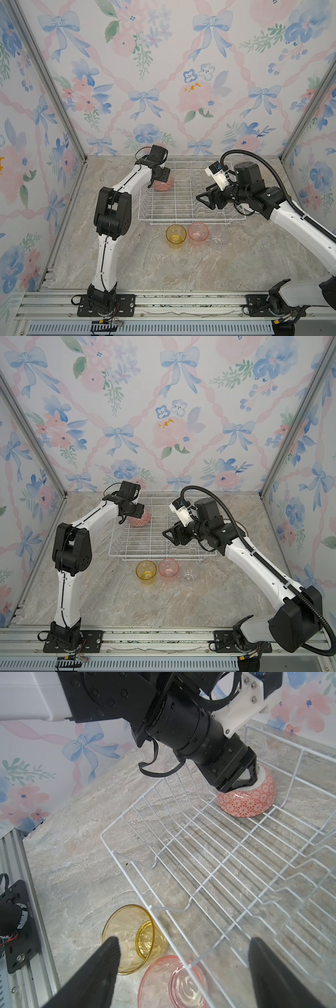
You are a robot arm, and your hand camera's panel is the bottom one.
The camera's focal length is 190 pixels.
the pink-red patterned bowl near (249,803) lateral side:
Right.
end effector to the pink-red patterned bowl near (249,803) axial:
27.2 cm.
